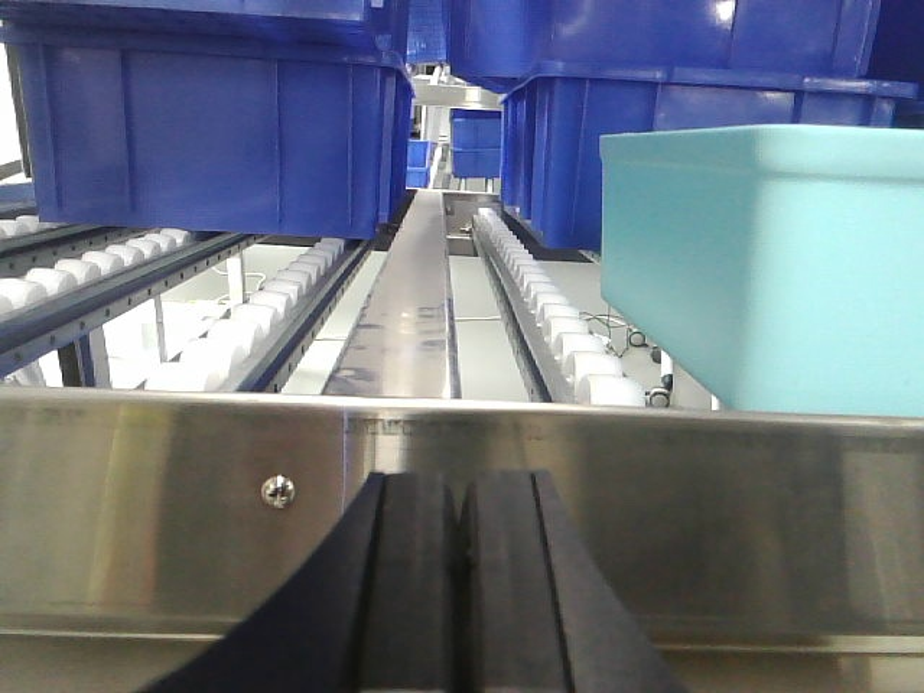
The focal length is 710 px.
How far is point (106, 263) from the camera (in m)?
0.540
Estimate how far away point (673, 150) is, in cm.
33.4
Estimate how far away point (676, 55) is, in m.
0.692
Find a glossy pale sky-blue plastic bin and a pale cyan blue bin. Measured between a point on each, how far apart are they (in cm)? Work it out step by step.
Glossy pale sky-blue plastic bin: pixel (204, 133), depth ≈ 64.4 cm
Pale cyan blue bin: pixel (765, 244), depth ≈ 24.4 cm
Difference in the image plane ≈ 35.4 cm
Depth difference = 64.4 − 24.4 = 40.0 cm
Total distance = √(difference in the image plane² + depth difference²) = √(35.4² + 40.0²) = 53.4 cm
